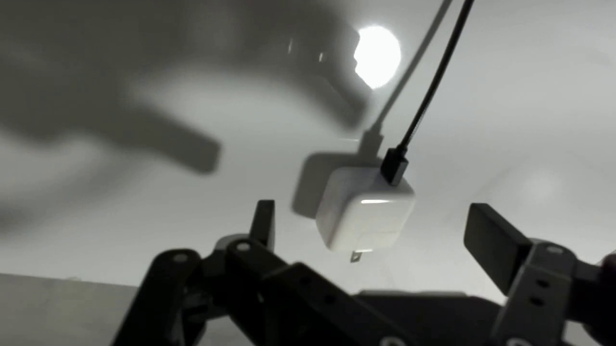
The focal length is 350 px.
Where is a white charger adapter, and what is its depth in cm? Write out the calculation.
Position in the image: (366, 205)
Edges: (346, 252), (380, 171)
Size in pixels = sqrt((380 - 346)**2 + (252 - 171)**2) = 88 px
Actual size ~ 5.1 cm
Distance from the camera = focal length * actual size / size in pixels = 350 * 5.1 / 88 = 20.3 cm
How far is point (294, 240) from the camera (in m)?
0.233
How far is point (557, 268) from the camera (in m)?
0.104
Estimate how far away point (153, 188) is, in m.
0.178
